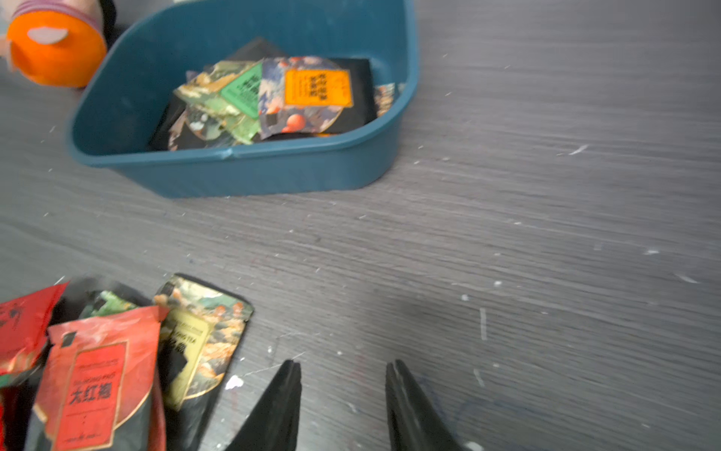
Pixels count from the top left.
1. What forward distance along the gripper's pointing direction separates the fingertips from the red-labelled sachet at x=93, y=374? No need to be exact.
3 centimetres
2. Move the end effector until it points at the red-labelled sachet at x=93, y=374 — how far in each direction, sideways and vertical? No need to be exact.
15 centimetres to the left / 5 centimetres down
